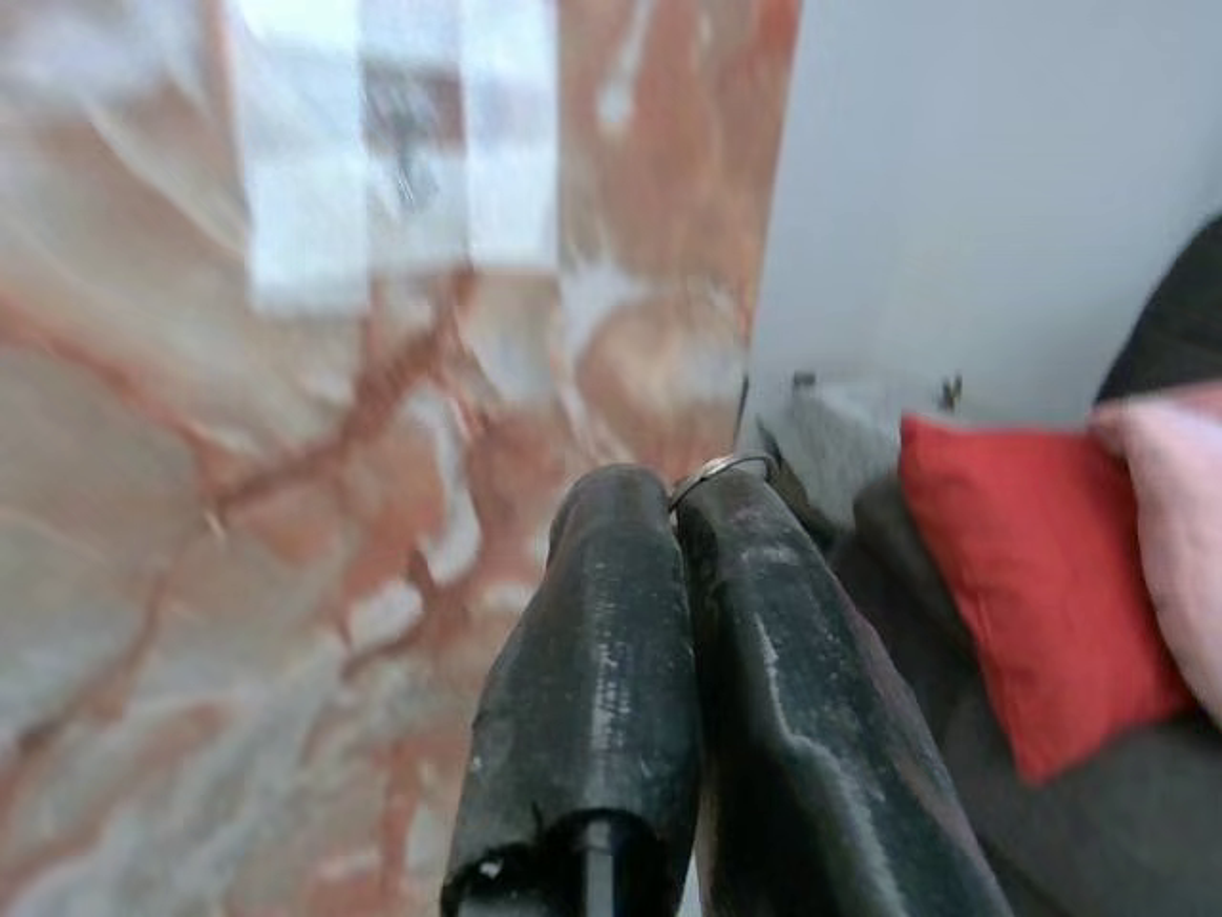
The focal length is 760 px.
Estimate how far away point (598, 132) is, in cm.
28.1
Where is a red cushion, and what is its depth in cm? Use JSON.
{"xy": [1012, 583], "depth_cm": 80.4}
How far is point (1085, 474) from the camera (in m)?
0.80
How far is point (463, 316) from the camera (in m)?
0.27
